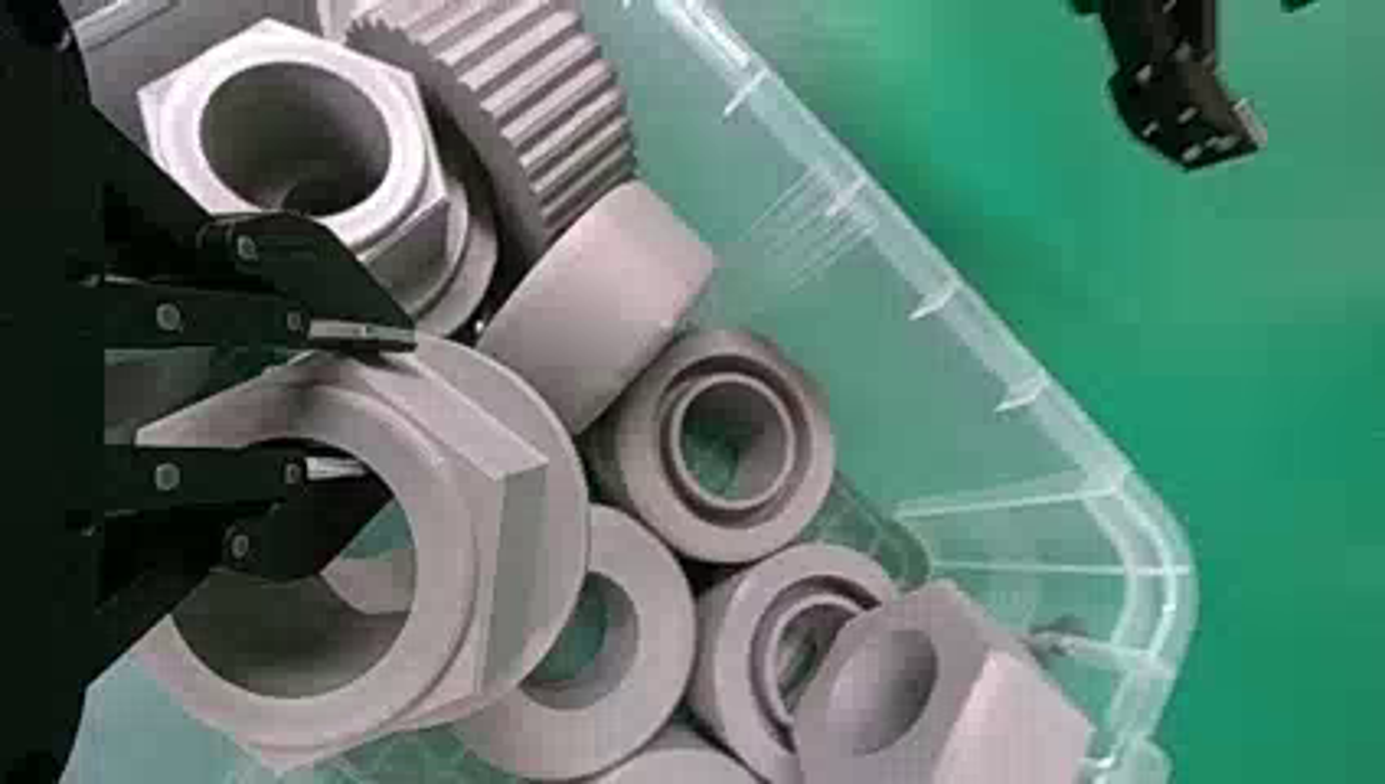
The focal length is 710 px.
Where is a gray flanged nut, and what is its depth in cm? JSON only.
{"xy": [723, 396], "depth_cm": 31.5}
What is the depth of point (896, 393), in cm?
29.0
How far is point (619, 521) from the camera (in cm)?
26.9
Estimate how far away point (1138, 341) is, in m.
0.478
